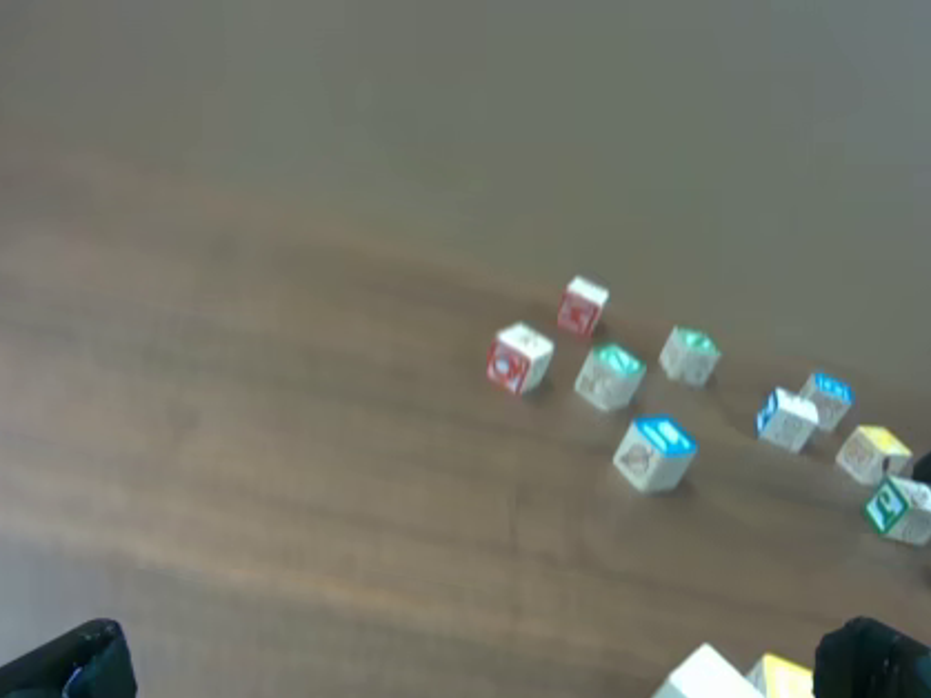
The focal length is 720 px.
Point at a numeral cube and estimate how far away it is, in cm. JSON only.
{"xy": [903, 510], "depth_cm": 44.6}
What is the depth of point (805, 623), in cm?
36.6
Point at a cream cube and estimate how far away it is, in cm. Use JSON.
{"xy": [874, 456], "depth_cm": 49.8}
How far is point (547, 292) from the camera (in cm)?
60.6
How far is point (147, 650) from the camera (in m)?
0.247
